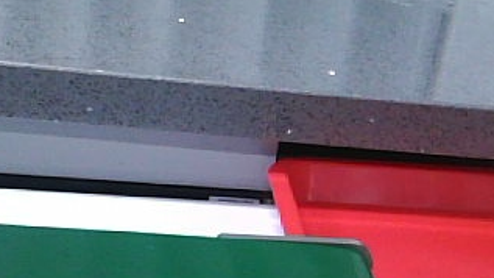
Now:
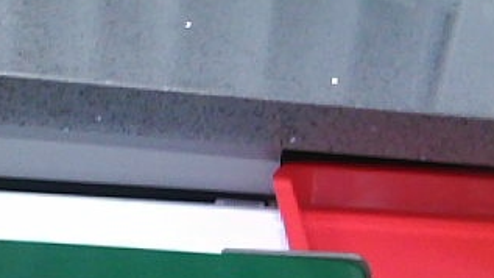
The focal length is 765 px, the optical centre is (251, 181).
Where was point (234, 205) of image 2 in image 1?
[229, 202]
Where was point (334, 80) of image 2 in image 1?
[331, 72]
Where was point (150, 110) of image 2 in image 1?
[143, 100]
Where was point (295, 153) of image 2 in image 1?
[291, 146]
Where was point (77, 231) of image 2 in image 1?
[67, 226]
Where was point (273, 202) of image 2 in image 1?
[269, 198]
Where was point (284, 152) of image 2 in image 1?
[280, 145]
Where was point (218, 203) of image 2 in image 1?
[213, 200]
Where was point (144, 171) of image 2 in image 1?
[136, 165]
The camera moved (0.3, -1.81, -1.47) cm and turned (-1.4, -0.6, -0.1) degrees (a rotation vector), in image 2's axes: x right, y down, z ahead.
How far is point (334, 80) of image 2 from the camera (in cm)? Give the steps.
In image 1: (331, 72)
Lens distortion: small
Without the rotation = (331, 72) rotated by (1.4, 0.6, 0.1) degrees = (340, 53)
Disparity in y = 53 − 80 = -27 px
Pixels from centre = 53 − 181 = -128 px
Depth = (focal length × move down − pixels from centre × move ahead) ÷ disparity = (765 × (-1.81) − (-128) × (-1.47)) ÷ (-27) = (-1384.65 − 188.16) ÷ (-27) = -1572.81 ÷ (-27) = 58.3 cm
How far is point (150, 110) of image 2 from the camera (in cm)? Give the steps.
In image 1: (143, 100)
Lens distortion: small
Without the rotation = (143, 100) rotated by (1.4, 0.6, 0.1) degrees = (151, 81)
Disparity in y = 81 − 110 = -29 px
Pixels from centre = 81 − 181 = -100 px
Depth = (focal length × move down − pixels from centre × move ahead) ÷ disparity = (765 × (-1.81) − (-100) × (-1.47)) ÷ (-29) = (-1384.65 − 147) ÷ (-29) = -1531.65 ÷ (-29) = 52.8 cm
